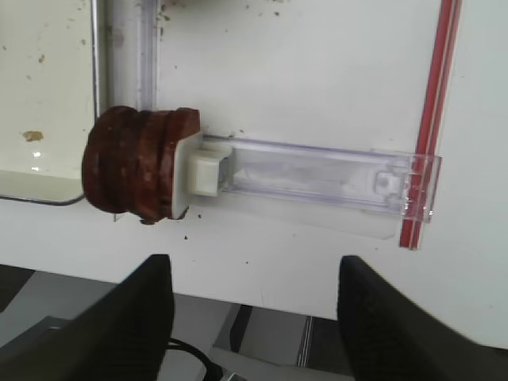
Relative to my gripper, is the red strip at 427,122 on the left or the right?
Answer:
right
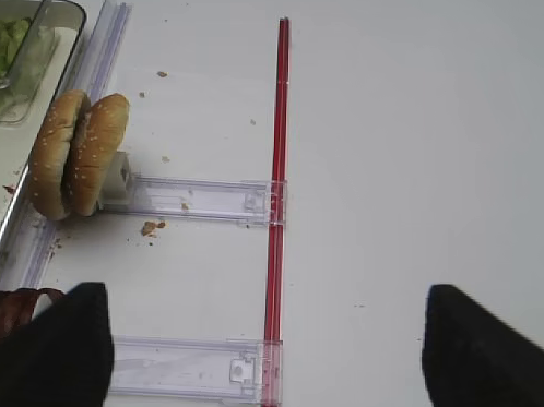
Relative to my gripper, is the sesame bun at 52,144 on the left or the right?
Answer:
left
